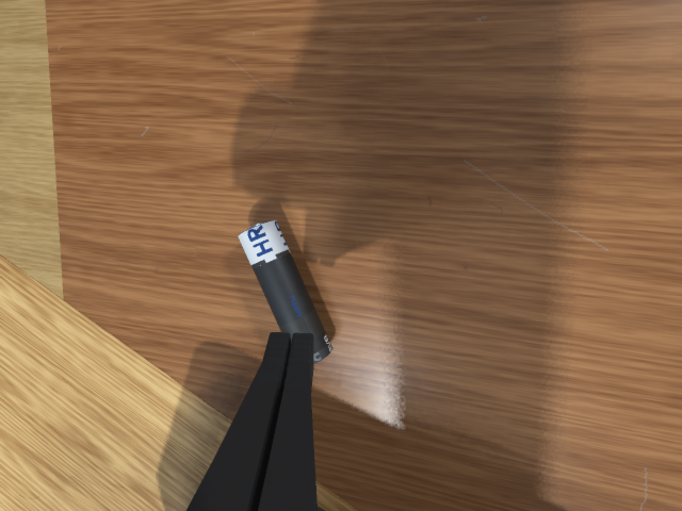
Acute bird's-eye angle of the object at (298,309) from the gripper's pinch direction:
64 deg
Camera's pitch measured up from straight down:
15 deg
